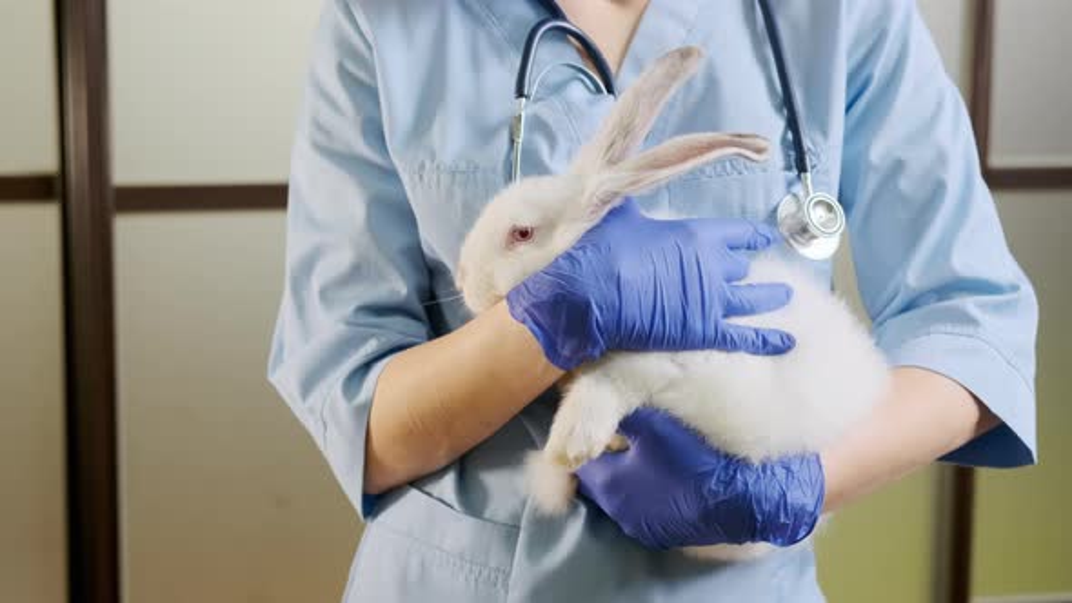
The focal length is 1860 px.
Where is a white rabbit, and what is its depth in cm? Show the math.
Location: (673, 378)
Endpoints: (549, 178), (796, 451)
Apparent size = √((796 - 549)² + (451 - 178)²) = 368 px
Physical size ≈ 24.7 cm
Depth = focal length × physical size / apparent size = 1860 × 24.7 / 368 = 124.8 cm
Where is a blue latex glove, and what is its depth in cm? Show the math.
Location: (653, 291)
Endpoints: (507, 302), (784, 284)
Apparent size = √((784 - 507)² + (302 - 284)²) = 278 px
Physical size ≈ 18.2 cm
Depth = focal length × physical size / apparent size = 1860 × 18.2 / 278 = 121.8 cm
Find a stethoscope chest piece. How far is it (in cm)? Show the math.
Location: (811, 224)
Endpoints: (787, 195), (836, 249)
Apparent size = √((836 - 787)² + (249 - 195)²) = 73 px
Physical size ≈ 5.3 cm
Depth = focal length × physical size / apparent size = 1860 × 5.3 / 73 = 135.0 cm
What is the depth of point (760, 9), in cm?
140.2
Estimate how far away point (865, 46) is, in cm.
141.1
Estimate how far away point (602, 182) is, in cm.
122.1
